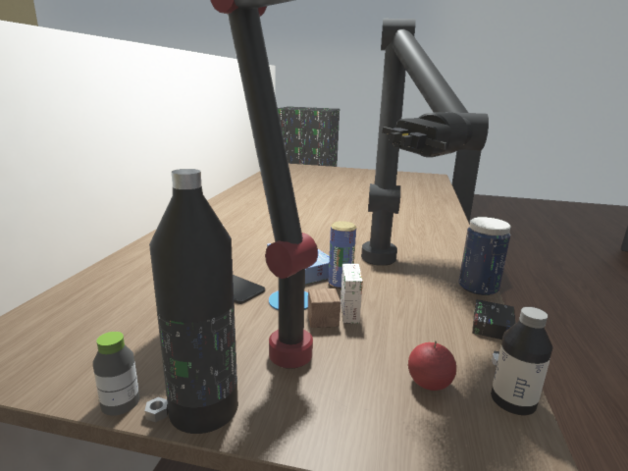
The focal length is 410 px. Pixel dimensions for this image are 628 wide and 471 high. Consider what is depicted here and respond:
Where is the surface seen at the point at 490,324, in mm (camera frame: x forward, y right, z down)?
(707, 301, 152)

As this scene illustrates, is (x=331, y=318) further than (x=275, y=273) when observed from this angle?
Yes

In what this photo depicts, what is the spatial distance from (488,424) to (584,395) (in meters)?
1.500

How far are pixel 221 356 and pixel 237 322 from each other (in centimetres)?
25.7

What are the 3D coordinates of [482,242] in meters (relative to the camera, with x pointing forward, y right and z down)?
(0.821, 0.334, 0.015)

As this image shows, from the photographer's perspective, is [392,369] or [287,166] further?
[392,369]

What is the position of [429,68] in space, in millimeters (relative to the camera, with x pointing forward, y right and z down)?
(825, 230, -333)

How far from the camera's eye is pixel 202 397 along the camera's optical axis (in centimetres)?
48.3

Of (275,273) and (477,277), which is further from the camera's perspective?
(477,277)

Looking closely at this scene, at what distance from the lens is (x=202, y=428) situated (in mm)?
498

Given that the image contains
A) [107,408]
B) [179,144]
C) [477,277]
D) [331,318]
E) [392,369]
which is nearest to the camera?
[107,408]

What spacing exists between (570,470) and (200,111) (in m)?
1.308

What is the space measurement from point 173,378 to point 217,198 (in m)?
1.087

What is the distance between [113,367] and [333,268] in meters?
0.463

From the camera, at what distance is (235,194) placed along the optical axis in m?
1.567

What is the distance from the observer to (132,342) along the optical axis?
668 millimetres

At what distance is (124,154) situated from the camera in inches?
39.89

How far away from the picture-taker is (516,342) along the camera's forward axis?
20.64 inches

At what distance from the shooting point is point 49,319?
72.6 centimetres

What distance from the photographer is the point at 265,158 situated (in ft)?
1.799

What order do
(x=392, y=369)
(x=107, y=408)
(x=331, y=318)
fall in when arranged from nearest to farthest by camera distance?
(x=107, y=408) → (x=392, y=369) → (x=331, y=318)

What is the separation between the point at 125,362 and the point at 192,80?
1027 mm

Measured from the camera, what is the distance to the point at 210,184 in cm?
149.5
